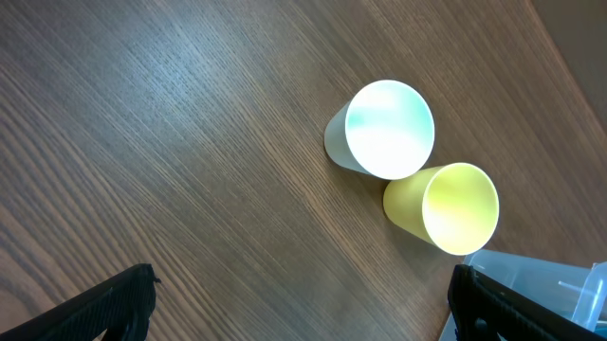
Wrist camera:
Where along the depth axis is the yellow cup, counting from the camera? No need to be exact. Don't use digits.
Three hundred ten millimetres.
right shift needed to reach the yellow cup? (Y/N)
Y.
